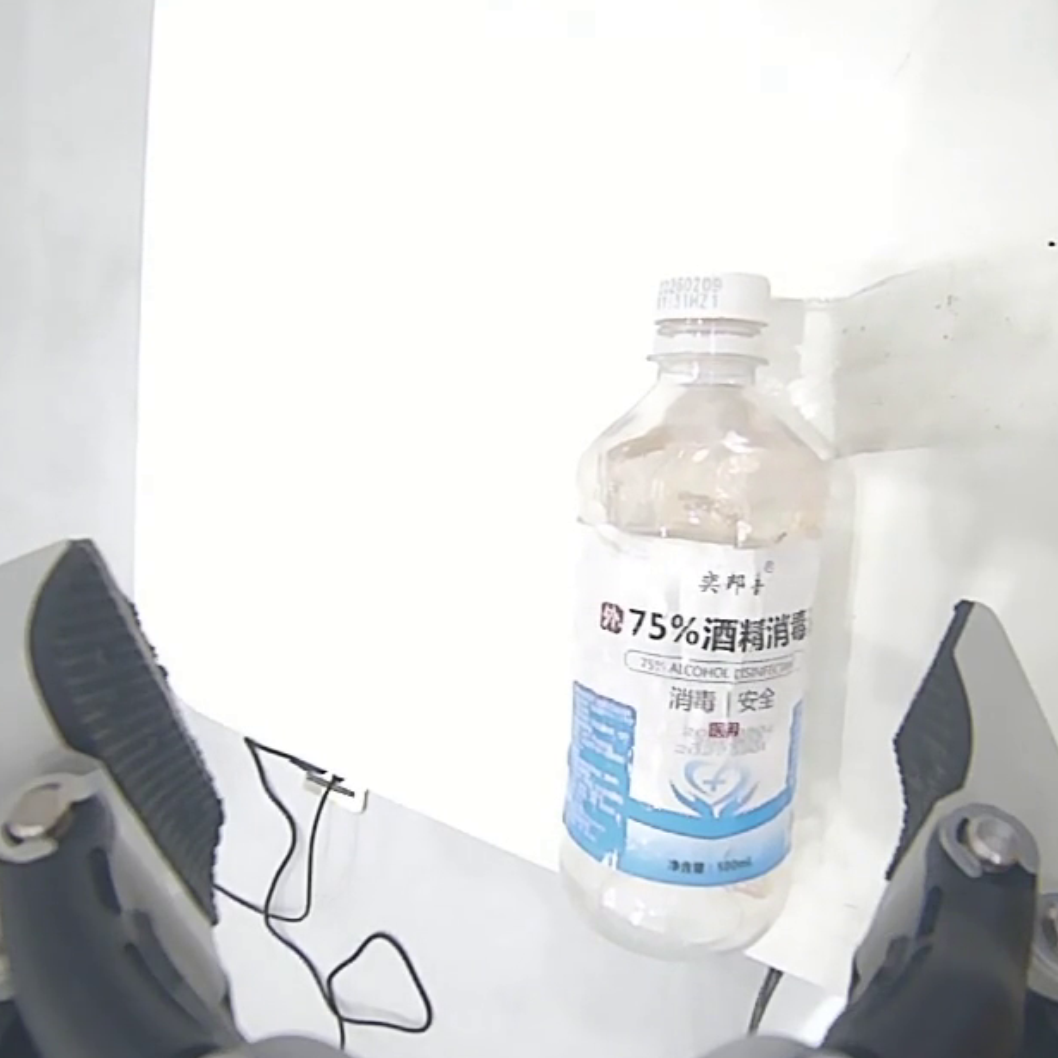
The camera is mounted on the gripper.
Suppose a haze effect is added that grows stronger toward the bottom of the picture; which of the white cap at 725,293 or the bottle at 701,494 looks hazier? The bottle
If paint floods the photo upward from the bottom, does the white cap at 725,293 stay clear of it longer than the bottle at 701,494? Yes
